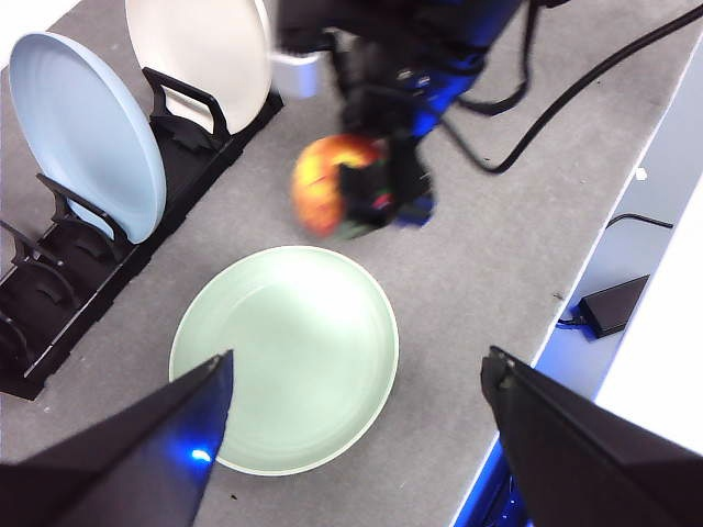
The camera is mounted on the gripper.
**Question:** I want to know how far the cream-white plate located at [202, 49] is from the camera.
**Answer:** About 53.4 cm

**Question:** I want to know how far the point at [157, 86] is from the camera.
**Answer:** About 54.6 cm

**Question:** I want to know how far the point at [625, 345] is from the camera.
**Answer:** About 41.6 cm

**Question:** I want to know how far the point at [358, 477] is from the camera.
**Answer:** About 39.9 cm

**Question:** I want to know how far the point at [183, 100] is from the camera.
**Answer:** About 55.0 cm

